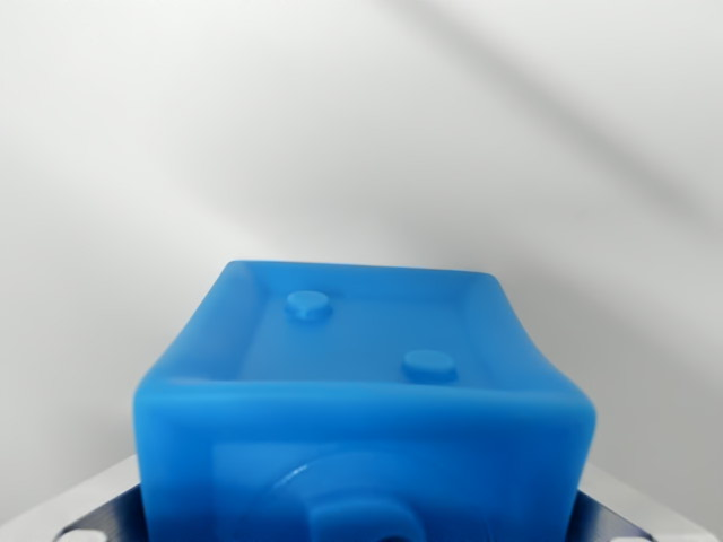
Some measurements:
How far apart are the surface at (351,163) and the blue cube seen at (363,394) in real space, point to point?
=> about 5.4 centimeters
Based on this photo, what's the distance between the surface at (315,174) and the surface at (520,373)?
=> about 5.5 centimeters
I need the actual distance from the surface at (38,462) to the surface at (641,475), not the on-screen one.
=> about 13.4 centimeters
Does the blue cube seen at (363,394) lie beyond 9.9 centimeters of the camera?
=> no
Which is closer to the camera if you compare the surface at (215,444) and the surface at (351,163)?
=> the surface at (215,444)
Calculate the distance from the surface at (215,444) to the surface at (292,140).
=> about 5.9 centimeters
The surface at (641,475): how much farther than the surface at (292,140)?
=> about 2.2 centimeters
